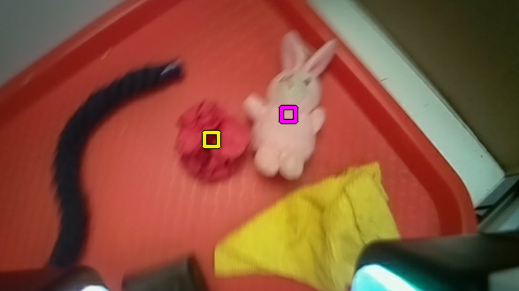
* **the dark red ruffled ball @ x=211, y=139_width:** 4 cm
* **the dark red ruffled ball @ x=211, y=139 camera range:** 19 cm
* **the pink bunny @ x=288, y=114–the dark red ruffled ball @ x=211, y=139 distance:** 5 cm
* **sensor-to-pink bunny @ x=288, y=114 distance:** 19 cm
